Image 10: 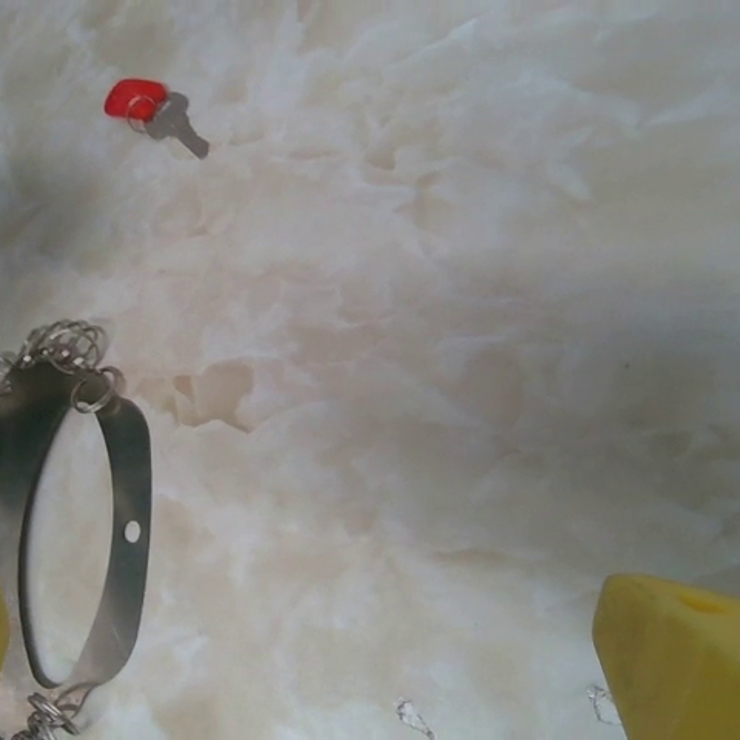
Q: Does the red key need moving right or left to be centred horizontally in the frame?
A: right
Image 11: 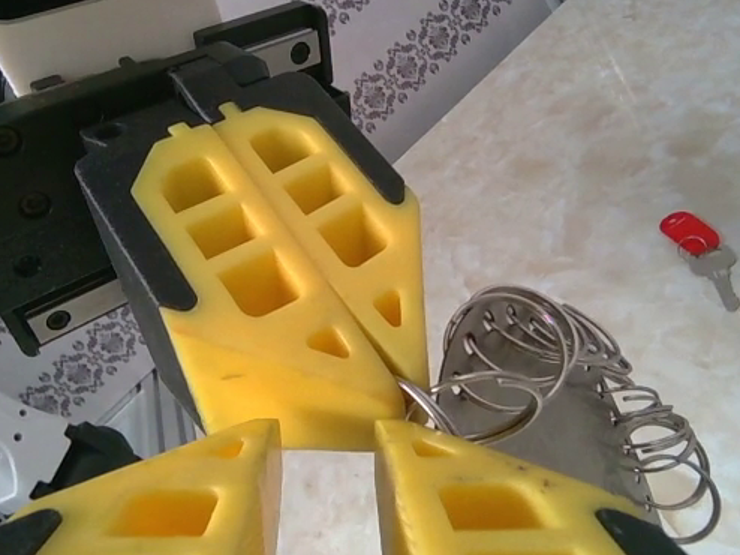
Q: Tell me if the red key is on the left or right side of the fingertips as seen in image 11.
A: right
